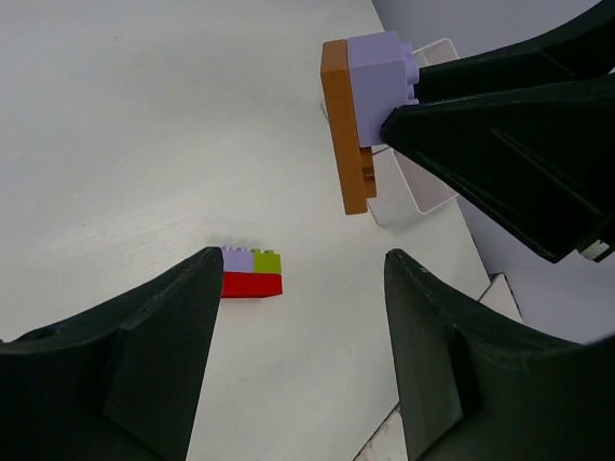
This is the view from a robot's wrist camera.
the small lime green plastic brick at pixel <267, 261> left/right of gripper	left
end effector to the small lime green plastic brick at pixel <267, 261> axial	13.0 cm
